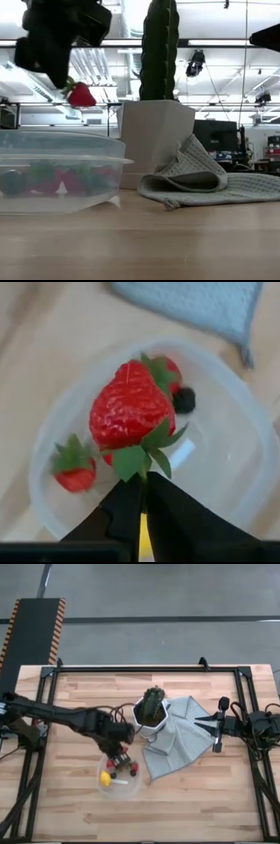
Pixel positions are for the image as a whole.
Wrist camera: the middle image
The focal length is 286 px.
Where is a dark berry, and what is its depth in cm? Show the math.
Position in the image: (185, 401)
Edge pixels: (184, 387), (184, 414)
Size in pixels = 414 - 387 = 27 px
True size: about 2.1 cm
Distance = focal length * true size / size in pixels = 286 * 2.1 / 27 = 22.2 cm
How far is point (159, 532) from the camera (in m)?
0.081
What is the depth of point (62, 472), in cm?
22.2
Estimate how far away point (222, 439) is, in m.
0.267
